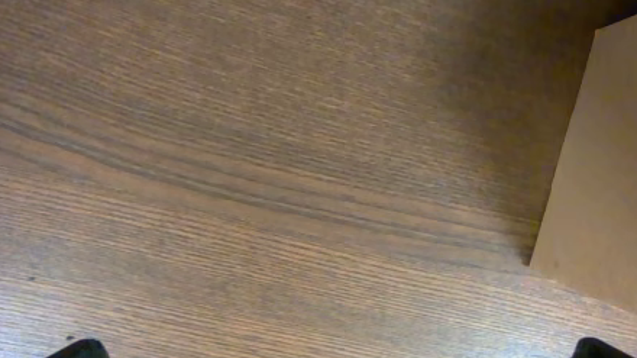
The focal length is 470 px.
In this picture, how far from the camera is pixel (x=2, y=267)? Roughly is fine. The camera is 23 cm from pixel (x=2, y=267).
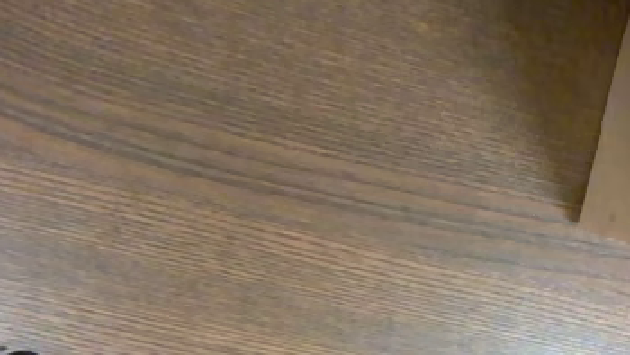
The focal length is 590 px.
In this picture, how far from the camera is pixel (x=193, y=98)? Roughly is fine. The camera is 23 cm from pixel (x=193, y=98).
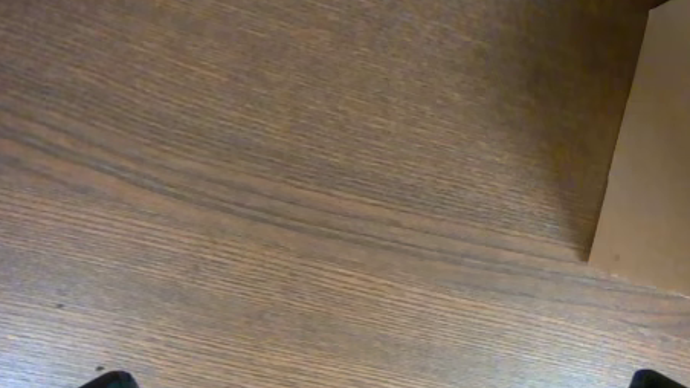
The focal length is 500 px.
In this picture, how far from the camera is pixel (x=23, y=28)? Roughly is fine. The camera is 23 cm from pixel (x=23, y=28).
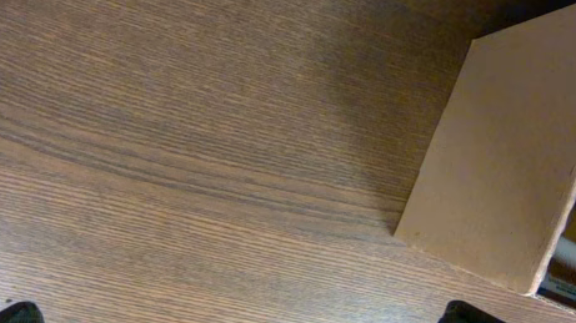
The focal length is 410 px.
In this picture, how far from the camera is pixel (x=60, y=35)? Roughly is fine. The camera is 21 cm from pixel (x=60, y=35).
